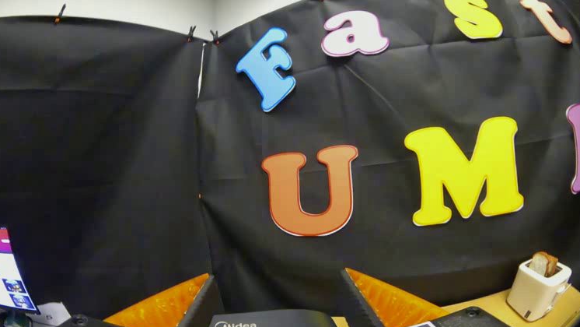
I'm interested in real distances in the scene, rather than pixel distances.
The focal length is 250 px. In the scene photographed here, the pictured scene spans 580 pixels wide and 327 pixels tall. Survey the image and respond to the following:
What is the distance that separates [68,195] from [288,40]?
38.30 inches

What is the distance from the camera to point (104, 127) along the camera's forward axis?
64.9 cm

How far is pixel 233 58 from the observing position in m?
0.92

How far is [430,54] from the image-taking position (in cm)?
54.8

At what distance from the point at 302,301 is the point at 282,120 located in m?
0.69

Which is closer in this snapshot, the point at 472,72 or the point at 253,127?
the point at 472,72

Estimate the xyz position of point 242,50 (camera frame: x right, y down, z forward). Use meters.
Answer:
(-0.186, -0.522, 0.897)

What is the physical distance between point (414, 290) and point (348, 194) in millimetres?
390

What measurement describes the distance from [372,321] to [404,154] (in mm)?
599

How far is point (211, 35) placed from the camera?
1003 mm

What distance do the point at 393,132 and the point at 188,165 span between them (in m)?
0.71

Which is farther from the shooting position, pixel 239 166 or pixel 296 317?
pixel 239 166

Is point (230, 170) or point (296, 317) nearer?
point (296, 317)

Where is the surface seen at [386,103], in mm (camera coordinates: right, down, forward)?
(267, -190, 629)

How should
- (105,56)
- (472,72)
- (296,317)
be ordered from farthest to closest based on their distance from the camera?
(105,56) → (472,72) → (296,317)

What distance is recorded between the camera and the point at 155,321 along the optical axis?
74 mm

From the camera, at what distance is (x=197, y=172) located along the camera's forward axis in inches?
34.98

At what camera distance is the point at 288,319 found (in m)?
0.18

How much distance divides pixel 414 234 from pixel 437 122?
1.112ft

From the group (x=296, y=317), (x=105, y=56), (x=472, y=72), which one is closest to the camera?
(x=296, y=317)

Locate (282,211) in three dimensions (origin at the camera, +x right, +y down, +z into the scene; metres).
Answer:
(-0.022, 0.170, 0.755)

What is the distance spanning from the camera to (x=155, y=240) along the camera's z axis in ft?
2.38

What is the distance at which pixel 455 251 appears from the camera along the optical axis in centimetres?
51.5
